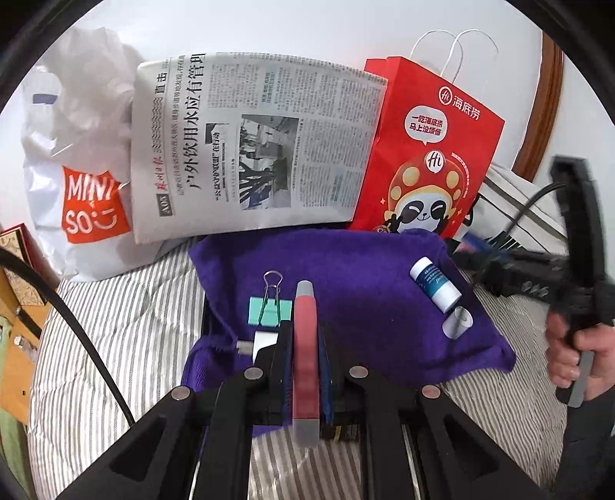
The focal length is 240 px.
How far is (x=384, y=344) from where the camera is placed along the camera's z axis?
0.746ft

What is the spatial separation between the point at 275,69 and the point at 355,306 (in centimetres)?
26.8

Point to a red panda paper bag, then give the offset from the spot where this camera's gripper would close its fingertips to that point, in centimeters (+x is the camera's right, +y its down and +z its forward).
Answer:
(427, 154), offset (16.6, -18.6, 12.7)

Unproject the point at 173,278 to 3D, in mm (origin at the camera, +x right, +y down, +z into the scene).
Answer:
(-154, 14, 251)

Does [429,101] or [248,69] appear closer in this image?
[248,69]

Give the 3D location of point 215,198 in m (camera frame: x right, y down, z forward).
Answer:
(-0.084, -0.066, 0.208)

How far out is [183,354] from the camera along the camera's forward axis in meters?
0.190

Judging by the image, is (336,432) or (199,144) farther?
(199,144)

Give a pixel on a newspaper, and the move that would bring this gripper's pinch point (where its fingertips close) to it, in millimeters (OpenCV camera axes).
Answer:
(250,146), offset (-54, -158, 85)

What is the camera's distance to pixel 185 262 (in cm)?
27.0

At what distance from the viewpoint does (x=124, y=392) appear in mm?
146

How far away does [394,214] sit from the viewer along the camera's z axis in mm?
312

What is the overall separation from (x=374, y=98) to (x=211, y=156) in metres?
0.188

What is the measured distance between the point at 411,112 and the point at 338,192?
5.54 inches

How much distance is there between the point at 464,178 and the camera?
0.937ft

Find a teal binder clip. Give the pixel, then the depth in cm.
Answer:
(269, 306), 22.0 cm

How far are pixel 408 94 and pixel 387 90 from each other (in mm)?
26

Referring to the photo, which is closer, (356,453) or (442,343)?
(356,453)

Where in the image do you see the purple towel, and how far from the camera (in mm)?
(365, 269), 304 mm

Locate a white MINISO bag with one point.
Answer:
(77, 154)

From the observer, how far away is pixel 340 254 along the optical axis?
12.02 inches

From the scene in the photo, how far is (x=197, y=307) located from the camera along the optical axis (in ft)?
0.753
